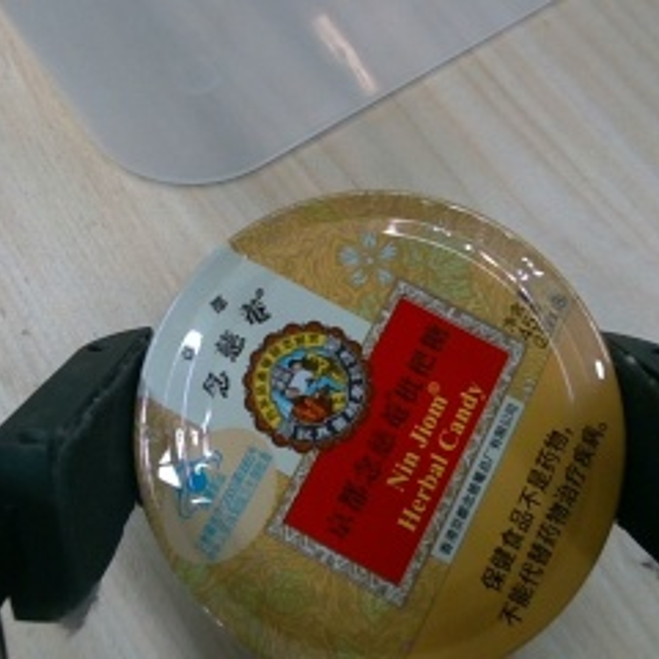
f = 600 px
**Question:** What's the physical length of the red label?
**Answer:** Somewhere around 1.3 inches.

**Question:** Estimate the camera's range to the round candy tin.
**Answer:** I'd say 3.0 inches.

**Question:** Estimate the red label's real width, not how big it looks in the image.
**Answer:** Looks like 0.5 inches.

**Question:** Compute the depth of the red label in camera coordinates.
**Answer:** Estimated at 2.9 inches.

